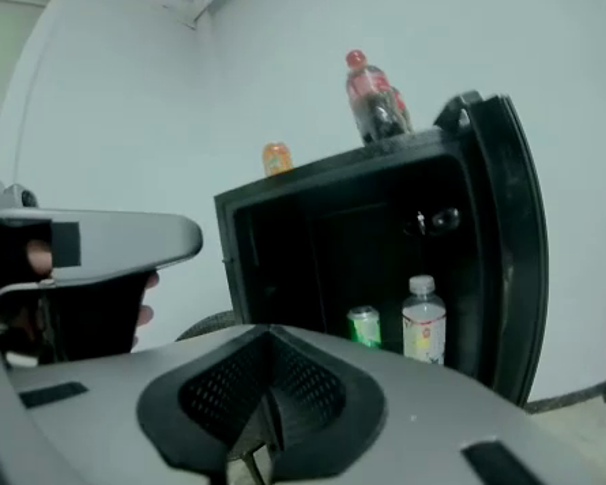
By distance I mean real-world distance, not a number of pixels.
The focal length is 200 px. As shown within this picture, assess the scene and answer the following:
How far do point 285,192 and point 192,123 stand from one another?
1.057m

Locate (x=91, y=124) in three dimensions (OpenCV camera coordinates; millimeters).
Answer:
(-845, -471, 486)

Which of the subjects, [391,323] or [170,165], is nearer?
[391,323]

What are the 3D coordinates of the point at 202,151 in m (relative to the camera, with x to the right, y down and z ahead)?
(-0.545, -0.497, 0.969)

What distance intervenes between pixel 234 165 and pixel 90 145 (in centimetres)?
69.7

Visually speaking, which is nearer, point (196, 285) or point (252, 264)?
point (252, 264)

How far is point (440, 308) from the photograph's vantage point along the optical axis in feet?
0.974

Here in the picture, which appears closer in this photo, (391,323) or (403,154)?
(403,154)

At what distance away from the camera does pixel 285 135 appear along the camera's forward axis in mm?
865

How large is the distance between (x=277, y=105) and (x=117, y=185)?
31.75 inches

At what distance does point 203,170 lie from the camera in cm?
97.0

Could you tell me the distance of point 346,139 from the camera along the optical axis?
750 millimetres

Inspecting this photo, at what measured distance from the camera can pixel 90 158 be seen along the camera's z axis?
500mm

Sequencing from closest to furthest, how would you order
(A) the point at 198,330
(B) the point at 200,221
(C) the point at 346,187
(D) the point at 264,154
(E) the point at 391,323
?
(C) the point at 346,187 < (D) the point at 264,154 < (E) the point at 391,323 < (A) the point at 198,330 < (B) the point at 200,221

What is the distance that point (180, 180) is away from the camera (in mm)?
848

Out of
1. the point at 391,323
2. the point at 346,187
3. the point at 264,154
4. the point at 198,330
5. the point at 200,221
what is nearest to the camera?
the point at 346,187

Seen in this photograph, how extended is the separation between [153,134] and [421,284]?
3.725 feet

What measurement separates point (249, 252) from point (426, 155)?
281 millimetres

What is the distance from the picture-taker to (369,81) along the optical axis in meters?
0.230

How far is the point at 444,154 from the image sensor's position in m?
0.197

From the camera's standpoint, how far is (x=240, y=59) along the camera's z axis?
90.1 cm

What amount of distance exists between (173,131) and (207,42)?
839 mm

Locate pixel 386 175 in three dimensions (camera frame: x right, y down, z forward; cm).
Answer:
(10.5, -8.2, 24.3)
